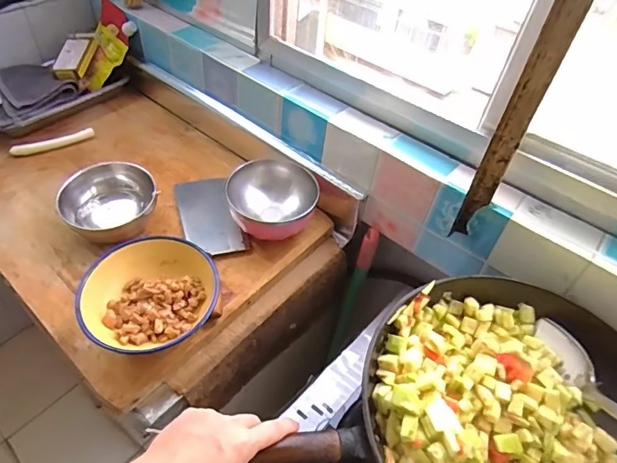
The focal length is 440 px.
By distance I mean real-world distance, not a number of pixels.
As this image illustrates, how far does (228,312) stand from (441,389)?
11.73 inches

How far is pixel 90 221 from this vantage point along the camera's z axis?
27.63 inches

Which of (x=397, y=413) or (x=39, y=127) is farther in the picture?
(x=39, y=127)

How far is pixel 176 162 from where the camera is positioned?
82.1 cm

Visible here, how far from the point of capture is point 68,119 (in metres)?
0.873

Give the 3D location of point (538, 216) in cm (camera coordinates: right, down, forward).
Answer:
(29.4, -2.0, 58.3)

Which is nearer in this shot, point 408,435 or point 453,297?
point 408,435

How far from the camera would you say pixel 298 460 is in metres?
0.405

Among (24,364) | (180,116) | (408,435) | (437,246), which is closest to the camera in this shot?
(408,435)

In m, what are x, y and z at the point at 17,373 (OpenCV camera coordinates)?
(-0.885, 0.432, 1.282)

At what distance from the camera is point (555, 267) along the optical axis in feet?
1.875

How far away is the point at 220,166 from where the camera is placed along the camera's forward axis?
832 millimetres

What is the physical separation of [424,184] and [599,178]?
20.3 cm

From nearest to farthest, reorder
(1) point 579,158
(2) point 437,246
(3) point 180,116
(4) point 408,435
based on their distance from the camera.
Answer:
1. (4) point 408,435
2. (1) point 579,158
3. (2) point 437,246
4. (3) point 180,116

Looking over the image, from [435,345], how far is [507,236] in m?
0.182

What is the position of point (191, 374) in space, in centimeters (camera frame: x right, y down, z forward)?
(-15.9, 19.4, 58.6)

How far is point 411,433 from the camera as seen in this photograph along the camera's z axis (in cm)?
44.7

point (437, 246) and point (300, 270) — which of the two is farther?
point (437, 246)

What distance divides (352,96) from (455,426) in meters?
0.503

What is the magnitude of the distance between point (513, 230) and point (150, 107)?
751mm

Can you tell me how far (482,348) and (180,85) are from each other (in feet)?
2.461

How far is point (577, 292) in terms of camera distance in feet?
1.853

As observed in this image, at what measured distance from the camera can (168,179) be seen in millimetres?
784
